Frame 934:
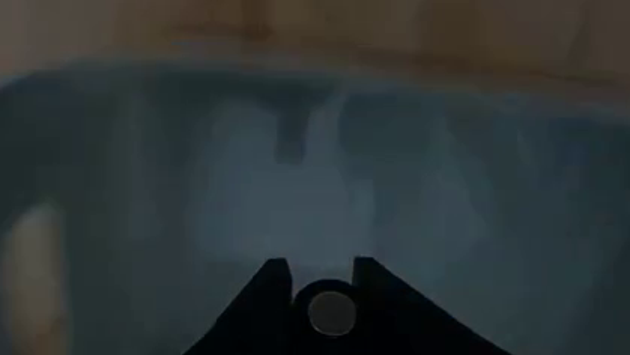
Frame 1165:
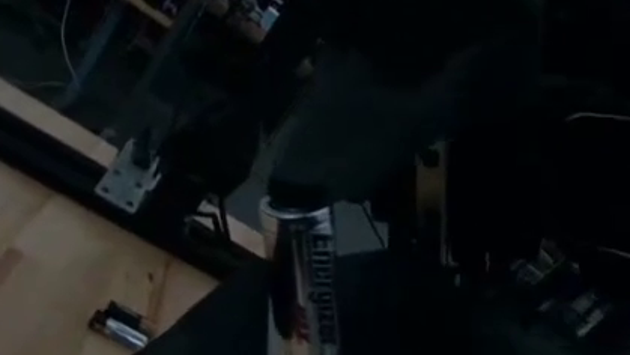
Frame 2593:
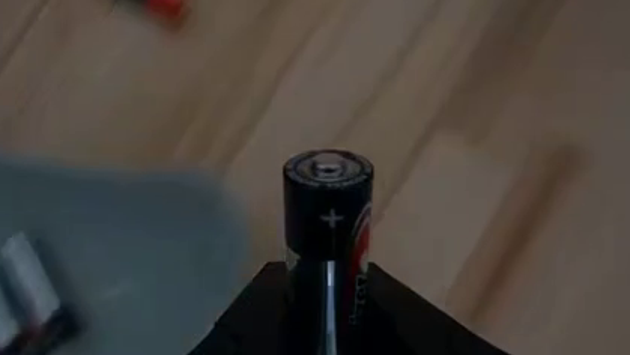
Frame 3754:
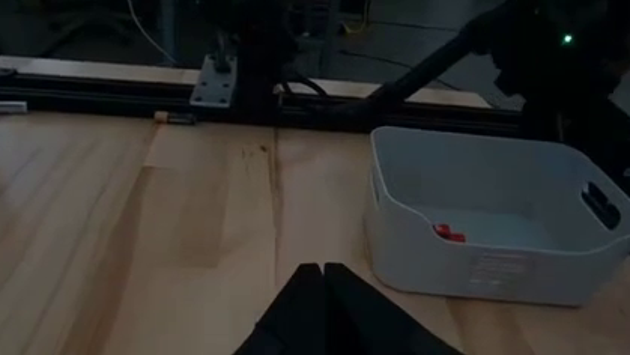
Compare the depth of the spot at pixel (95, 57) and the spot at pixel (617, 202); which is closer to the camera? Going with the spot at pixel (617, 202).
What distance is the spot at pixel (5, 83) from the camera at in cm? The spot at pixel (5, 83) sits about 60.0 cm away.
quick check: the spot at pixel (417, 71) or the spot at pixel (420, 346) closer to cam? The closer one is the spot at pixel (420, 346).
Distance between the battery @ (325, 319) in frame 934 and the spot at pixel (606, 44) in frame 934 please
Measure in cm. Roughly 13.3 cm in a straight line.
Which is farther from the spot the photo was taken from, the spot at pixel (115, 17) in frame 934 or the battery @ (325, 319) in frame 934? It would be the spot at pixel (115, 17) in frame 934.
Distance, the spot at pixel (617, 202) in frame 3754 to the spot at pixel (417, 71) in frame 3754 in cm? Somewhere around 28.1 cm.
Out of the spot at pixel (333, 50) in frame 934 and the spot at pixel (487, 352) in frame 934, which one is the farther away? Farther: the spot at pixel (333, 50) in frame 934
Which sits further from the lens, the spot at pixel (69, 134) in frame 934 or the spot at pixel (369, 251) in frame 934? The spot at pixel (369, 251) in frame 934 sits farther back.
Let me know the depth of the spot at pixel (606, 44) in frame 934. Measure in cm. I'd say 15.9 cm.
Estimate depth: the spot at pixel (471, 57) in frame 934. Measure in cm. Approximately 15.7 cm.
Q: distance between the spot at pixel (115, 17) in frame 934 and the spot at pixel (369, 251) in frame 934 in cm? Approximately 11.8 cm.
